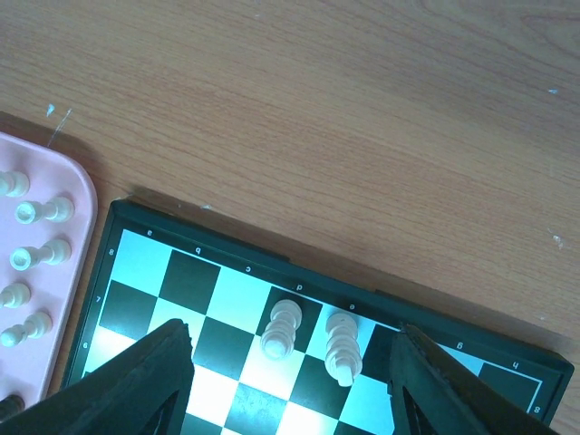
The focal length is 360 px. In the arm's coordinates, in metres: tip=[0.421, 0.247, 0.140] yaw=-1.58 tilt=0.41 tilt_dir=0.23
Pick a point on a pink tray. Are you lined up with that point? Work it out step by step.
Pink tray: pixel (27, 362)
Where the gripper would land: (316, 261)
Offset right in the image ~ -0.196 m
Offset up in the image ~ -0.075 m
Image right, in the arm's axes = (cos(yaw), sin(yaw)) = (cos(-1.58), sin(-1.58)) = (-0.009, -1.000)
Image up, in the arm's axes = (-sin(yaw), cos(yaw)) = (1.000, -0.009)
Move = offset right * image right + offset up * image up = -0.196 * (-0.009, -1.000) + (-0.075) * (1.000, -0.009) = (-0.073, 0.197) m
Goal = tip + move = (0.421, 0.247) + (-0.073, 0.197) = (0.348, 0.444) m
Distance to move = sqrt((-0.073)**2 + 0.197**2) = 0.210 m
Lined up (within 0.02 m)? 0.210 >= 0.02, so no
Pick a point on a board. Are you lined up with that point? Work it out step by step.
Board: pixel (164, 267)
Where the gripper would land: (316, 261)
Offset right in the image ~ -0.090 m
Offset up in the image ~ -0.003 m
Image right, in the arm's axes = (cos(yaw), sin(yaw)) = (cos(-1.58), sin(-1.58)) = (-0.009, -1.000)
Image up, in the arm's axes = (-sin(yaw), cos(yaw)) = (1.000, -0.009)
Move = offset right * image right + offset up * image up = -0.090 * (-0.009, -1.000) + (-0.003) * (1.000, -0.009) = (-0.002, 0.090) m
Goal = tip + move = (0.421, 0.247) + (-0.002, 0.090) = (0.419, 0.337) m
Distance to move = sqrt((-0.002)**2 + 0.090**2) = 0.090 m
Lined up (within 0.02 m)? 0.090 >= 0.02, so no
